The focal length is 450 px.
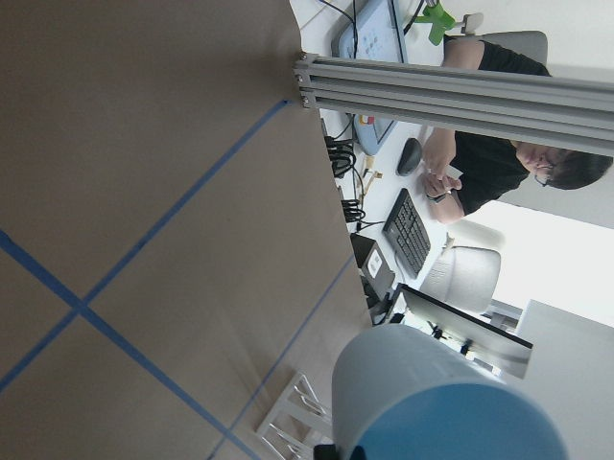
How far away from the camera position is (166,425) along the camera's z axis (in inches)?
22.71

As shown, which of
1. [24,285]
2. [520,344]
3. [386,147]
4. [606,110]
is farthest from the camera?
[386,147]

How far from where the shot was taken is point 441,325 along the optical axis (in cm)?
116.8

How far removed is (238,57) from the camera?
1.629 feet

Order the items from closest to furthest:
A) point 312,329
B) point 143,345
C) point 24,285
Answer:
point 24,285
point 143,345
point 312,329

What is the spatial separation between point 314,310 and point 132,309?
40.9 cm

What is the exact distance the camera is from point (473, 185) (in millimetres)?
1542

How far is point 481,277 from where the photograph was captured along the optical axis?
2497mm

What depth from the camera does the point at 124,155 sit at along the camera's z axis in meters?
0.42

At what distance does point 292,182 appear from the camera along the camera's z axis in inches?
25.55

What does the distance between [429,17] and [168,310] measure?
837mm

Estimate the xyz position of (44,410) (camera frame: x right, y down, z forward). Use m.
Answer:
(-0.251, 0.171, 0.425)

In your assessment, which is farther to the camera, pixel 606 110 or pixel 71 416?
pixel 71 416

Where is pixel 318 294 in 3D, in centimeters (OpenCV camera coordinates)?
(2.0, 11.4, 81.9)

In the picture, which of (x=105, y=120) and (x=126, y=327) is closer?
(x=105, y=120)

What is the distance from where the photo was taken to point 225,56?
48.1 cm

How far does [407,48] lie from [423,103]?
24.66 inches

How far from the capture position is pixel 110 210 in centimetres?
42.2

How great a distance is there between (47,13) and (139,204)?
180mm

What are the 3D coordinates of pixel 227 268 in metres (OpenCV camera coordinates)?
(-0.105, 0.048, 0.587)

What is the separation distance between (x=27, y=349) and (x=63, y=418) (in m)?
0.10

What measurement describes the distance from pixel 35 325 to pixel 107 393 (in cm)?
13.1

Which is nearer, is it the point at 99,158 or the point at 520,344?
the point at 99,158
